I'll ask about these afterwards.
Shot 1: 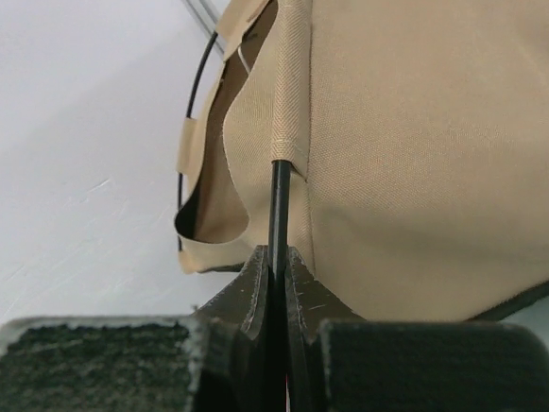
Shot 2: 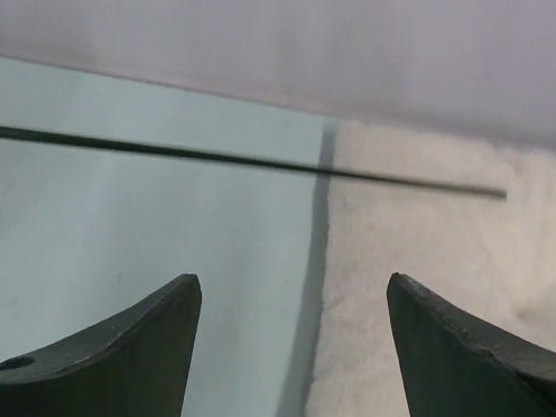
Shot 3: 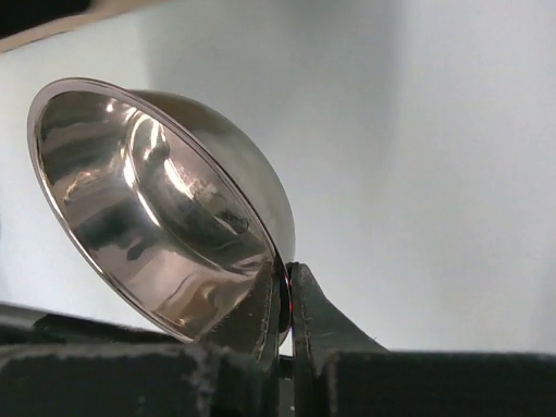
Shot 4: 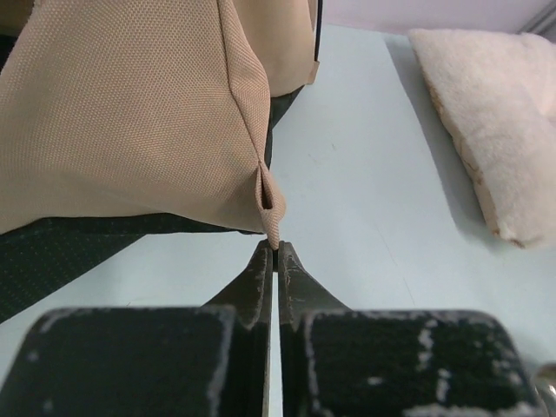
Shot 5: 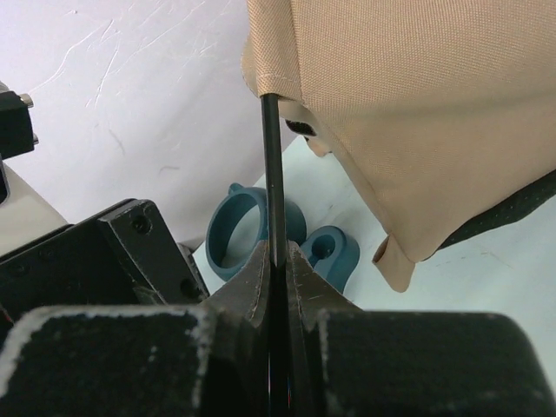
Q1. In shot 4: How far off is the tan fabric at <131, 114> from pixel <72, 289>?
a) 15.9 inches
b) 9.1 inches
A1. b) 9.1 inches

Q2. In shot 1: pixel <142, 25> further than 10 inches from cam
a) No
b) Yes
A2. b) Yes

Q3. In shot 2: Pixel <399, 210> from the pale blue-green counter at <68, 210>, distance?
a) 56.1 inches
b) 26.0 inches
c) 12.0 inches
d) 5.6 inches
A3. c) 12.0 inches

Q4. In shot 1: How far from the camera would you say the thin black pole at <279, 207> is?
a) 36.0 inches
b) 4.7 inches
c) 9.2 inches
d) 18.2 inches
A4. b) 4.7 inches

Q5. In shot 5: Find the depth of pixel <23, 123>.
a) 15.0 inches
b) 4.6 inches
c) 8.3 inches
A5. b) 4.6 inches

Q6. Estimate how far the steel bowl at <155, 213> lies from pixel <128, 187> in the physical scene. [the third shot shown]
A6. 0.6 inches.

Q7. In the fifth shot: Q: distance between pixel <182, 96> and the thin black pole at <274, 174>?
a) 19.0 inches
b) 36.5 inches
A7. a) 19.0 inches

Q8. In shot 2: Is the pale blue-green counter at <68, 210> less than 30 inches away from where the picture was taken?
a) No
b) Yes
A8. b) Yes

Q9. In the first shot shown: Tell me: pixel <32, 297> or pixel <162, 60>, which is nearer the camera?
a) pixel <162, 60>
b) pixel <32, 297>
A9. b) pixel <32, 297>

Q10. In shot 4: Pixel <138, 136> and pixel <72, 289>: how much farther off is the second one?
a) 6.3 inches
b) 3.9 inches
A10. a) 6.3 inches

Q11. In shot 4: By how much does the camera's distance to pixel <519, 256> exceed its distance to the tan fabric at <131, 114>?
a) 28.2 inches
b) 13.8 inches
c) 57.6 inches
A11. b) 13.8 inches

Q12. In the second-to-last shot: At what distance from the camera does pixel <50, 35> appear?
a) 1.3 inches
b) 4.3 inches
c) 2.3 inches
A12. b) 4.3 inches

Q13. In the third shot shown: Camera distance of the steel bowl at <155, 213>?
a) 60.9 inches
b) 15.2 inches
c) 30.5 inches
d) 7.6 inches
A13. d) 7.6 inches

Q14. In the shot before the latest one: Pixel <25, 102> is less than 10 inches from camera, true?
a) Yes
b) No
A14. a) Yes

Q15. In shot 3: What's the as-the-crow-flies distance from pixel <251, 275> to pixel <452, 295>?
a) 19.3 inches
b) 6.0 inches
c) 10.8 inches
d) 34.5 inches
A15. b) 6.0 inches

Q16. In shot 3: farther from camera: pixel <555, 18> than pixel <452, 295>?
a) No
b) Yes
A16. a) No

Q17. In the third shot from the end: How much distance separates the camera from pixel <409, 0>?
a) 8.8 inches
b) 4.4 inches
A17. a) 8.8 inches

